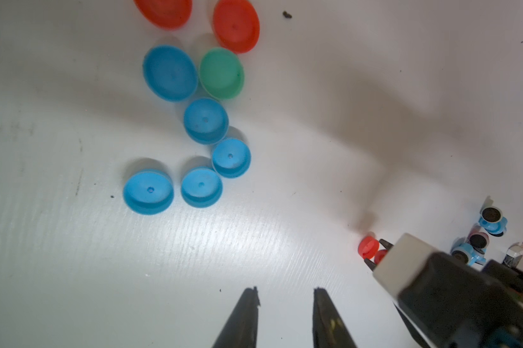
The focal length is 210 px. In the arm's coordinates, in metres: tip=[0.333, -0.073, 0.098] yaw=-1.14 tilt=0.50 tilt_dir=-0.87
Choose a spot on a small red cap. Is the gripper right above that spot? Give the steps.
Small red cap: pixel (234, 14)
Going straight down, the gripper lands at: (235, 214)
Error right in the picture ≈ 0.009 m
Error up in the picture ≈ 0.122 m
Picture right, in the arm's axes = (cos(yaw), sin(yaw)) = (cos(-1.14), sin(-1.14)) = (0.418, -0.909)
Picture up, in the arm's axes = (-sin(yaw), cos(yaw)) = (0.909, 0.418)
Move = error right × picture right + error up × picture up = 0.009 × (0.418, -0.909) + 0.122 × (0.909, 0.418) = (0.115, 0.043) m
New position = tip + move = (0.333, -0.073) + (0.115, 0.043) = (0.448, -0.030) m
Length of the move = √(0.115² + 0.043²) = 0.123 m
Lined up (within 0.02 m)? 0.123 ≥ 0.02, so no
